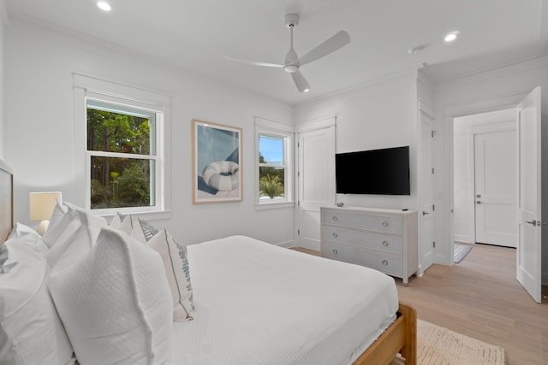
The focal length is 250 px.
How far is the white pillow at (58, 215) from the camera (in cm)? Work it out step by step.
Edge pixels: (59, 198), (48, 229)
Real size ≈ 21.7 cm
Apparent size = √((59 - 48)² + (229 - 198)²) = 33 px
Distance from the camera = focal length · real size / apparent size = 250 · 21.7 / 33 = 164.4 cm
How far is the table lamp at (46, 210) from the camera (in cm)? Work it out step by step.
Edge pixels: (41, 191), (41, 236)
Real size ≈ 37.0 cm
Apparent size = 236 - 191 = 45 px
Distance from the camera = focal length · real size / apparent size = 250 · 37.0 / 45 = 205.6 cm
